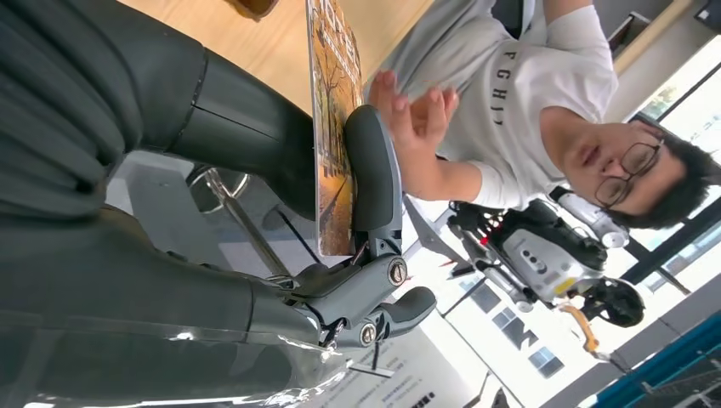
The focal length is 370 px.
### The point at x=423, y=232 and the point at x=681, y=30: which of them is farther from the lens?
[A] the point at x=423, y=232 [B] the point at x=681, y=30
A

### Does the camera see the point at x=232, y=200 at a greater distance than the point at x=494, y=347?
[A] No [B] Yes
A

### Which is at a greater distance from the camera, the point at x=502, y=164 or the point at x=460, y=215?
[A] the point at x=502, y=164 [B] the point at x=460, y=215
B

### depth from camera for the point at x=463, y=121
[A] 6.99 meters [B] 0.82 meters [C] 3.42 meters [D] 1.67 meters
B

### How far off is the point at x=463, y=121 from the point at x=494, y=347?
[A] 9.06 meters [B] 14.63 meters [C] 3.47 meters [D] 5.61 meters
D

